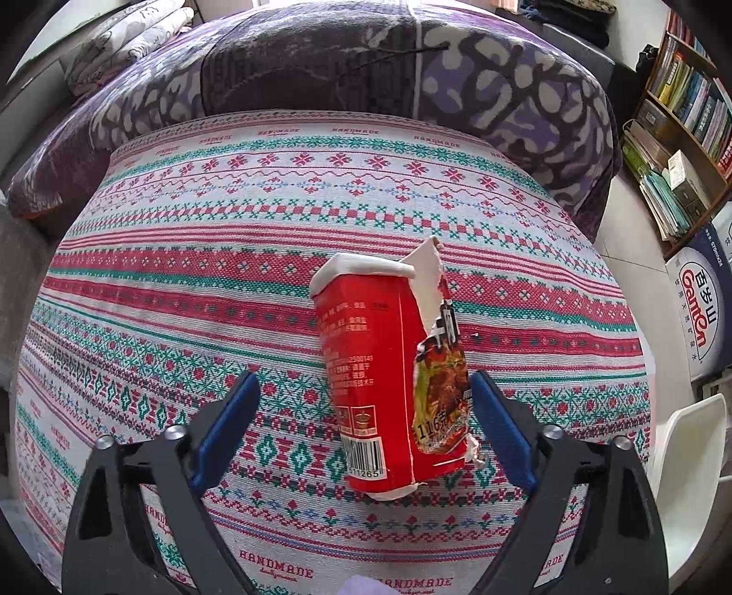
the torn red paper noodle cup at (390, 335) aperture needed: 1.9 inches
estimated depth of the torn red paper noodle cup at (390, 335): 3.9 inches
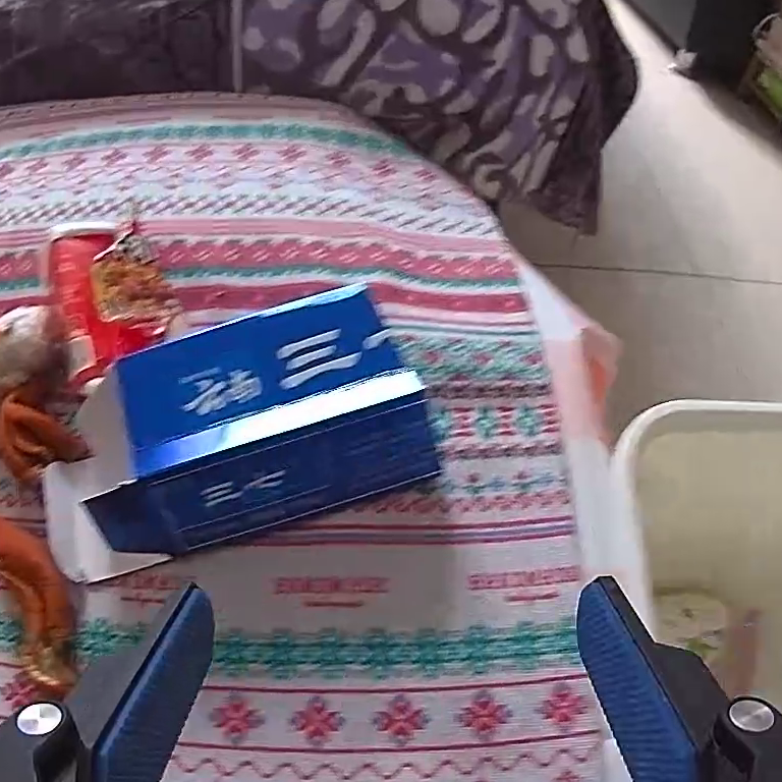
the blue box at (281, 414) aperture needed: 4.1 inches
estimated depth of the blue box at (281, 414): 8.3 inches
